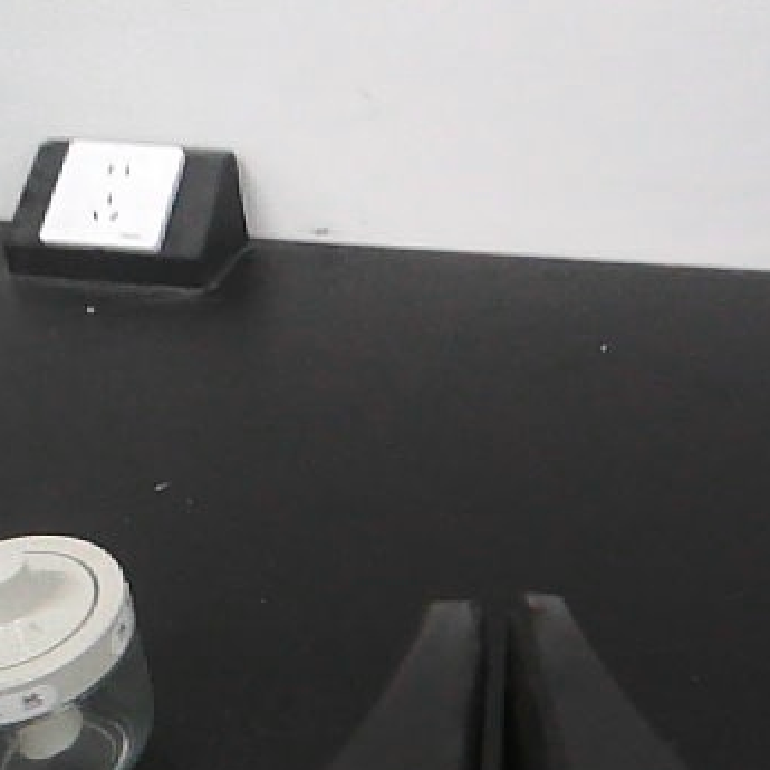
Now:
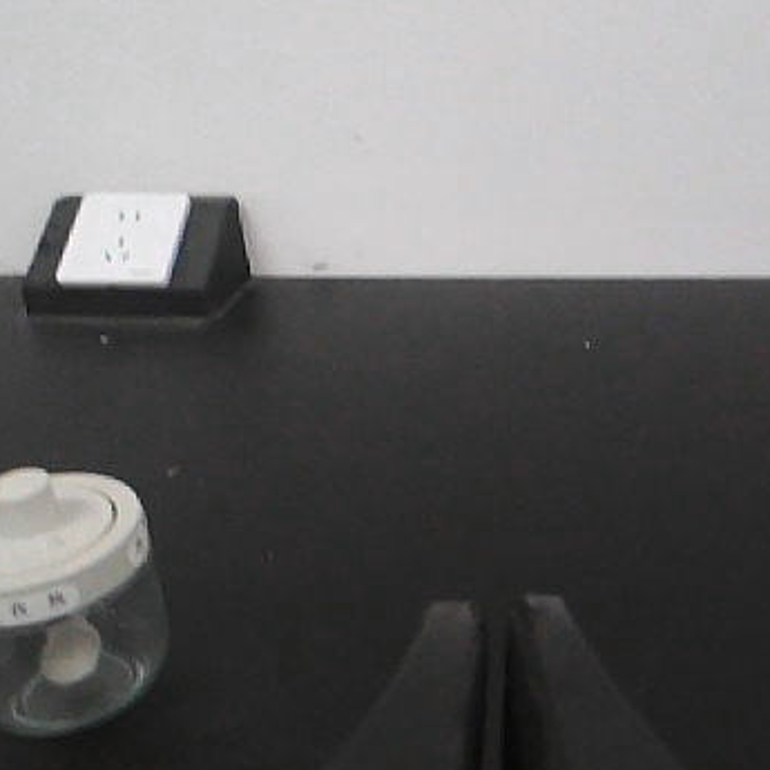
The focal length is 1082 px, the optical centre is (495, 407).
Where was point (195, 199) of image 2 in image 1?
[190, 153]
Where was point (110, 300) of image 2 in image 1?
[97, 263]
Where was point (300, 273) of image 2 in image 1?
[300, 237]
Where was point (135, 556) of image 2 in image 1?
[118, 644]
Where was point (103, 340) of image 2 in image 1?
[89, 309]
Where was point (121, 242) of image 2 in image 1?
[110, 200]
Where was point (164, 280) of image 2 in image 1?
[155, 246]
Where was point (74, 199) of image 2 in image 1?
[61, 145]
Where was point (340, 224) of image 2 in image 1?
[345, 187]
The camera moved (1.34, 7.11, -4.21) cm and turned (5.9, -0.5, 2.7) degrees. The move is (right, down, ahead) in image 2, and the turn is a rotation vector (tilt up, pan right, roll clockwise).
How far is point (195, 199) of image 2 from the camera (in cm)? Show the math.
Same point in image 1: (190, 153)
Lens distortion: small
Corrected for the turn = (190, 153) rotated by (-5.9, 0.5, -2.7) degrees = (197, 283)
Shift in y = 283 - 199 = 84 px
Pixels from centre = 283 - 407 = -124 px
Depth = (focal length · move down - pixels from centre · move ahead) / shift = (1082 · 7.11 - (-124) · (-4.21)) / 84 = (7693.02 - 522.04) / 84 = 7170.98 / 84 = 85.4 cm
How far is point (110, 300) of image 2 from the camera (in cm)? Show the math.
Same point in image 1: (97, 263)
Lens distortion: small
Corrected for the turn = (97, 263) rotated by (-5.9, 0.5, -2.7) degrees = (107, 394)
Shift in y = 394 - 300 = 94 px
Pixels from centre = 394 - 407 = -13 px
Depth = (focal length · move down - pixels from centre · move ahead) / shift = (1082 · 7.11 - (-13) · (-4.21)) / 94 = (7693.02 - 54.73) / 94 = 7638.29 / 94 = 81.3 cm
